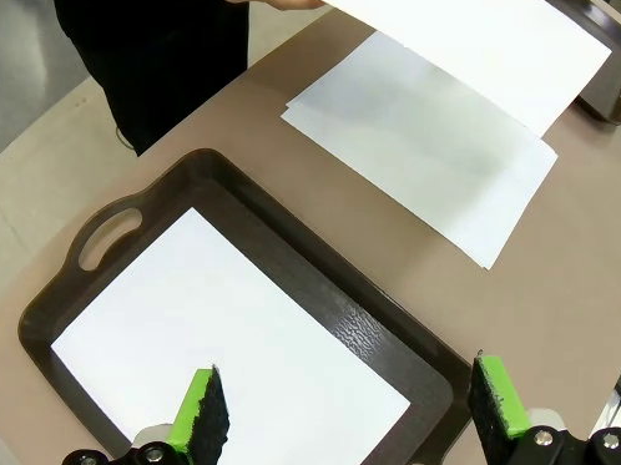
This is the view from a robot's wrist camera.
The camera is separated from the spot at (533, 28) by 35.8 cm.
The camera is separated from the spot at (473, 23) by 35.4 cm.
The camera is separated from the spot at (503, 424) by 10.1 cm.
